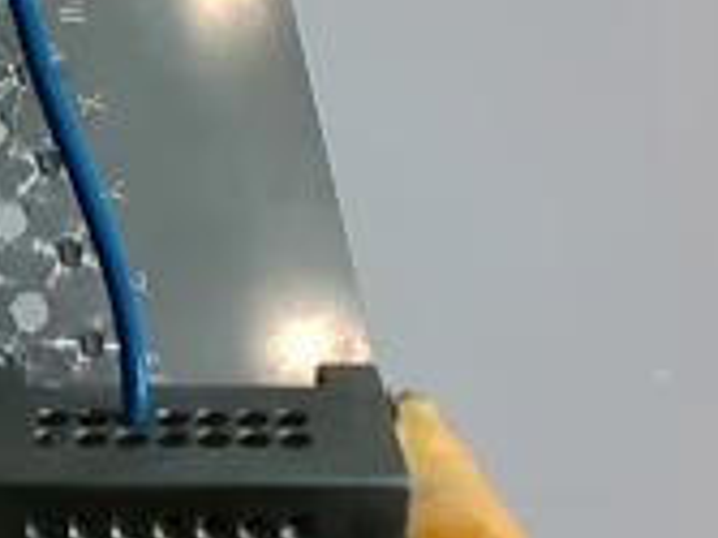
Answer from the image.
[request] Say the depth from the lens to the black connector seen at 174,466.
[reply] 11cm
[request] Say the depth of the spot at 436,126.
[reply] 31cm
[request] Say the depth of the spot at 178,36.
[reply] 28cm
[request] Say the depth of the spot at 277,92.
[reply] 29cm
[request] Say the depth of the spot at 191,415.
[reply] 12cm
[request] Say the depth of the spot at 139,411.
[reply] 12cm
